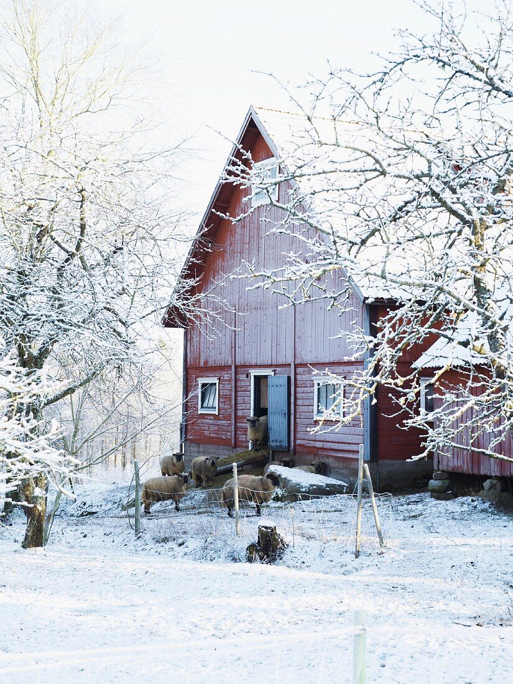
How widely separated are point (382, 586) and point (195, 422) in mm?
16259

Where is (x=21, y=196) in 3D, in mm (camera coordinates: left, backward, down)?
(3321, -9664, -2060)

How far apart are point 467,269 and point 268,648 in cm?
403

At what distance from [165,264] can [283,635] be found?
6.79m

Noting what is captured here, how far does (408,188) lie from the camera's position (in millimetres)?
7074

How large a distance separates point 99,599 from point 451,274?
19.0 feet

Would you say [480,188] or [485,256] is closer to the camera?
[485,256]

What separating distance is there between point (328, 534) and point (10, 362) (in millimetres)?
8464

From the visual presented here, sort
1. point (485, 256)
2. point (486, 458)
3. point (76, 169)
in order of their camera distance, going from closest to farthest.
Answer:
1. point (485, 256)
2. point (76, 169)
3. point (486, 458)

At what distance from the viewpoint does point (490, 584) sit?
344 inches

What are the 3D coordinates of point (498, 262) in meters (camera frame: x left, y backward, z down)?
(-2.65, -7.50, -0.87)

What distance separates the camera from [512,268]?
7.71 metres

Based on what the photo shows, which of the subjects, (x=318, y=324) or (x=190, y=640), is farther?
(x=318, y=324)

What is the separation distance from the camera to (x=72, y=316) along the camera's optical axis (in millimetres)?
10344

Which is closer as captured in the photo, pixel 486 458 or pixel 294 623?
pixel 294 623

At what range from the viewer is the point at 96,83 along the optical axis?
11.5 m

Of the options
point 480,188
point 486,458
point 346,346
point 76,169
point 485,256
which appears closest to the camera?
point 485,256

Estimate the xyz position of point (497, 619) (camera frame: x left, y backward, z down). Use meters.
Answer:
(-2.45, -6.98, 2.83)

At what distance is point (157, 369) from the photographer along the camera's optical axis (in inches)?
508

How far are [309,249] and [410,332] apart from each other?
39.6 ft

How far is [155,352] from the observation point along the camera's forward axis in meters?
12.4

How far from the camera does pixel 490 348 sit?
7.38 metres

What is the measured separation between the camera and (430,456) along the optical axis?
717 inches
